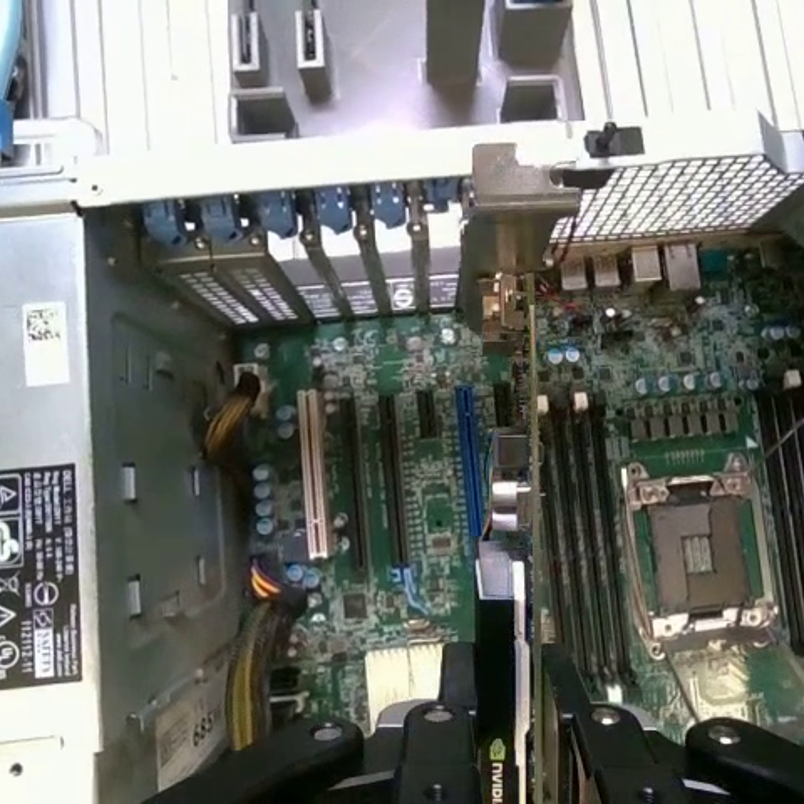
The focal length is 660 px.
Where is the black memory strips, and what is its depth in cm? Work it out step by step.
Position in the image: (575, 520)
Opposite edges: (570, 399), (595, 683)
Size in the image = √((595 - 570)² + (683 - 399)²) = 285 px
True size ≈ 14.5 cm
Distance from the camera = focal length · true size / size in the image = 660 · 14.5 / 285 = 33.6 cm
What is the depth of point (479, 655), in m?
0.118
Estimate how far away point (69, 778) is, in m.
0.190
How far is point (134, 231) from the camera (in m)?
0.241
